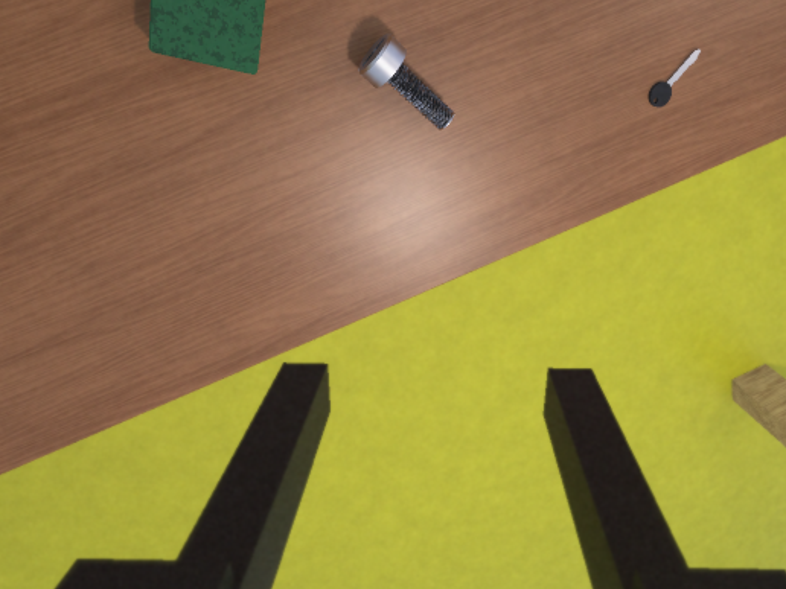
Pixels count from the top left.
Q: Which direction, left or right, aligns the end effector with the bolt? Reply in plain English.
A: The lateral correction needed for the bolt is to the left.
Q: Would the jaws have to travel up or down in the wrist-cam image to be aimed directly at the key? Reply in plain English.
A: For pointing at the key, the required shift in the wrist image is up.
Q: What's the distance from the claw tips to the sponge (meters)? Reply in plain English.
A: Distance from the fingertips to the sponge: 0.285 m.
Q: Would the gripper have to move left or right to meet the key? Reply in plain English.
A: The side of the gripper that the key is on is the right.
